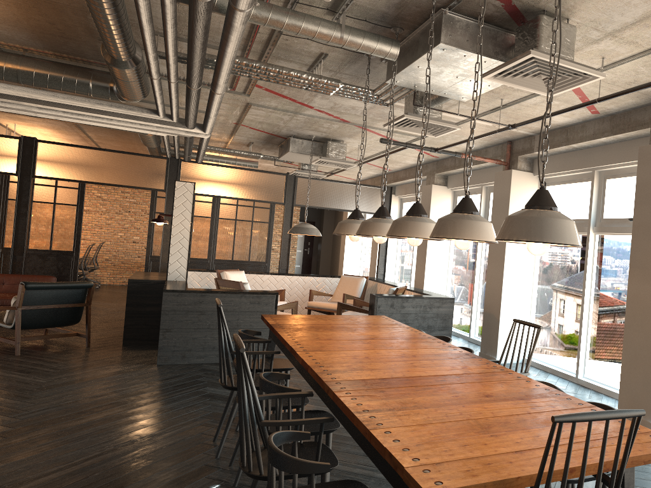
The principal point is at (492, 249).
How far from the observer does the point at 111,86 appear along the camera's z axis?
5.28m

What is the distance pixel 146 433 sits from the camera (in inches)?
151

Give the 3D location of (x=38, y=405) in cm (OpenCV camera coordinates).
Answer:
(-363, 125, 422)

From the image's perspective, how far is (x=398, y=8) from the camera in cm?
357

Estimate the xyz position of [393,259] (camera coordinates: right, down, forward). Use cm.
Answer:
(-232, 24, 1227)

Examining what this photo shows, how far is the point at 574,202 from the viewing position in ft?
22.8

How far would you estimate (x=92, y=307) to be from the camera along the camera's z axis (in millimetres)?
9282

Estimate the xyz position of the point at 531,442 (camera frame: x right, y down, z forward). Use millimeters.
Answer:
(148, 741, 2028)

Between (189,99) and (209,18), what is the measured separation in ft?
7.20

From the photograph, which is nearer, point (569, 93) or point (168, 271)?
point (569, 93)

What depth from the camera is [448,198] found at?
986 centimetres

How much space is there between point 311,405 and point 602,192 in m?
4.00

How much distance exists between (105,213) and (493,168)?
10.3m

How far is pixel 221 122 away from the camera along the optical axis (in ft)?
25.6

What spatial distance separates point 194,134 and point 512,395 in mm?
6097

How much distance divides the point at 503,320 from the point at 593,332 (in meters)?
1.38

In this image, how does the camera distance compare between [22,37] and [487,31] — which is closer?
[487,31]

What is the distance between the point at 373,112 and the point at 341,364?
4.14 m

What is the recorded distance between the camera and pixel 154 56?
3822 millimetres

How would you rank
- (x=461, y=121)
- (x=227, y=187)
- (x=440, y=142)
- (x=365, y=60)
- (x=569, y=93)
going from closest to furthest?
1. (x=365, y=60)
2. (x=569, y=93)
3. (x=461, y=121)
4. (x=440, y=142)
5. (x=227, y=187)

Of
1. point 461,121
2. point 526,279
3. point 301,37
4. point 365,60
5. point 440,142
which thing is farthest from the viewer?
point 440,142

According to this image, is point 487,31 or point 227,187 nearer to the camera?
point 487,31

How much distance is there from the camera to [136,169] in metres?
9.06
